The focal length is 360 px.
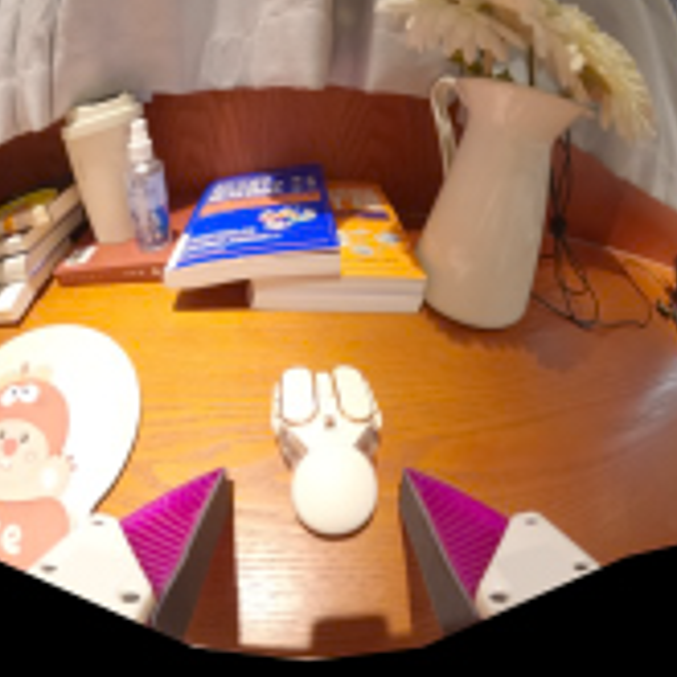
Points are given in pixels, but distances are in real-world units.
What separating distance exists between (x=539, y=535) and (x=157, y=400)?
0.24m

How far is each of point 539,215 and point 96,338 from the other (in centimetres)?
39.3

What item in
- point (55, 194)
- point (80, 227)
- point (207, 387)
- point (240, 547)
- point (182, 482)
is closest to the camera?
point (240, 547)

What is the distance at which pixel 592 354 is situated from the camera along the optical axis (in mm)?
306

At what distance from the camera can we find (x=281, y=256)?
0.27 metres

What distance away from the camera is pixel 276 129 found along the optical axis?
1.242 feet

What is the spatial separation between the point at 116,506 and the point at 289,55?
1.090 feet

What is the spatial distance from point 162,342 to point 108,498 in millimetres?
137

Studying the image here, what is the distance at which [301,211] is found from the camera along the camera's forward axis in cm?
32.2

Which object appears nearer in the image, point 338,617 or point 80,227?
point 338,617

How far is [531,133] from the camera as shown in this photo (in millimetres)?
206

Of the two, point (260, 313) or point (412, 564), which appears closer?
point (412, 564)

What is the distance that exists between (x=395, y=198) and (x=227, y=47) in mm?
296

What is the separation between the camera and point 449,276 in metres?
0.30

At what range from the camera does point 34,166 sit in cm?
32.8

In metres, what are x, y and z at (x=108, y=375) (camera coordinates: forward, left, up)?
(0.233, 0.174, -0.029)

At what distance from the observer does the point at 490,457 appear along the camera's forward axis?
220mm

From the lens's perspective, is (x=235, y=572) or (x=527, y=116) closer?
(x=235, y=572)

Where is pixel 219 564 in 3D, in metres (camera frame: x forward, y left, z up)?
(0.157, 0.061, -0.122)

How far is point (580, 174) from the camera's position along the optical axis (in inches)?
17.01

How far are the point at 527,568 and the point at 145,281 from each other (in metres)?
0.37

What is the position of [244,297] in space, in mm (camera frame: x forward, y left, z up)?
(317, 85, 37)

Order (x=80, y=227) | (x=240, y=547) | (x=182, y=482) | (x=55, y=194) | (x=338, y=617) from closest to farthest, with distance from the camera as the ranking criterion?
(x=338, y=617), (x=240, y=547), (x=182, y=482), (x=55, y=194), (x=80, y=227)
